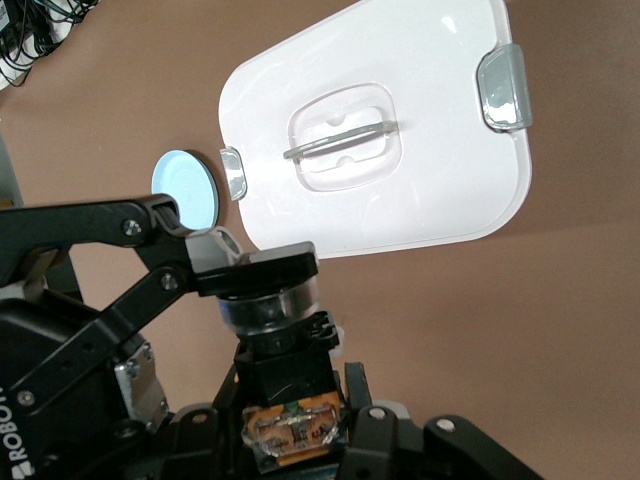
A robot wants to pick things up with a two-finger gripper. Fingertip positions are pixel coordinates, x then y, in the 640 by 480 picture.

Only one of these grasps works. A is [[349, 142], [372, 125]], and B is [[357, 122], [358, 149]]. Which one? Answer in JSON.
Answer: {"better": "B", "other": "too_narrow"}

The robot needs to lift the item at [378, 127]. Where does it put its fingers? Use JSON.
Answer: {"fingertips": [[357, 119], [363, 148]]}

